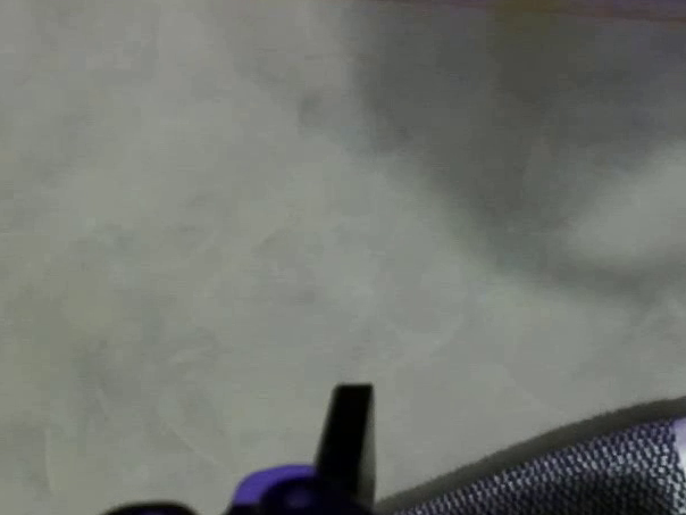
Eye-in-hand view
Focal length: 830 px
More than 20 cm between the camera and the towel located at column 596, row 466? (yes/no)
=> Yes
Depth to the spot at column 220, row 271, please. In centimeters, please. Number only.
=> 36.0
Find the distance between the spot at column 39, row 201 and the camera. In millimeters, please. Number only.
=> 389
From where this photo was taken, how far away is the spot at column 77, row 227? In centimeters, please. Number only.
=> 38.3
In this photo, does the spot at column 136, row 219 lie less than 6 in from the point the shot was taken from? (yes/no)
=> No
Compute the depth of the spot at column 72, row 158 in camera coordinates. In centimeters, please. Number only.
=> 38.4
